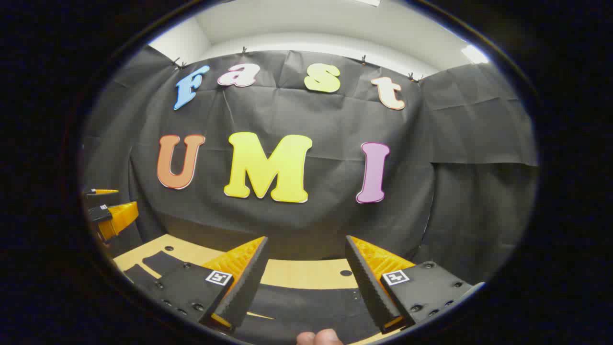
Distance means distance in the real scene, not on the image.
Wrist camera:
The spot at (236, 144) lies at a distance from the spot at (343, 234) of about 24.4 inches.
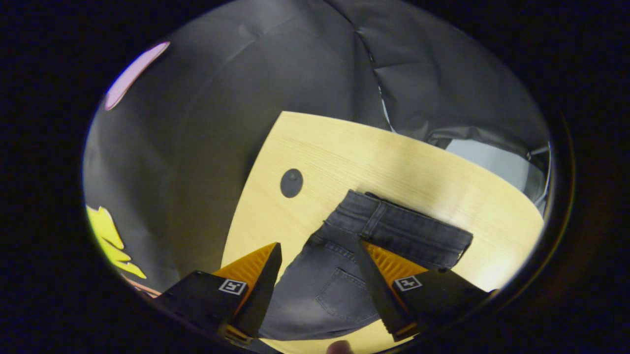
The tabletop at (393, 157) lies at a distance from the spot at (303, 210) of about 6.2 inches.
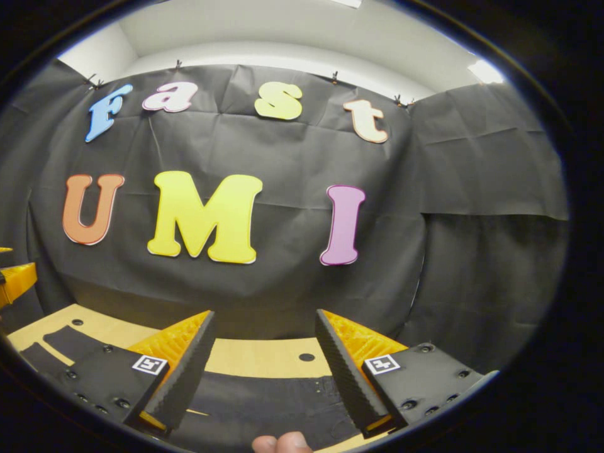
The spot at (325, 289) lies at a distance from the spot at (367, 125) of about 30.1 inches.
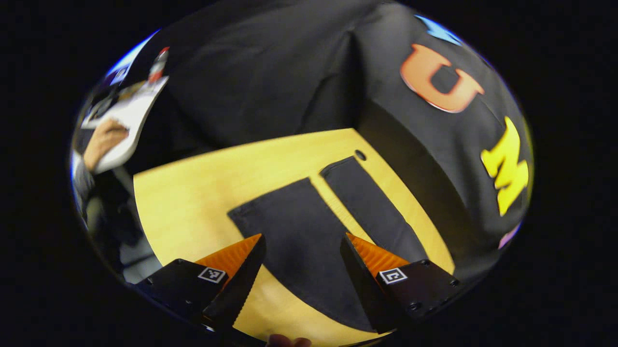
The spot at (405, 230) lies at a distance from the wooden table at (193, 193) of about 19.8 inches.
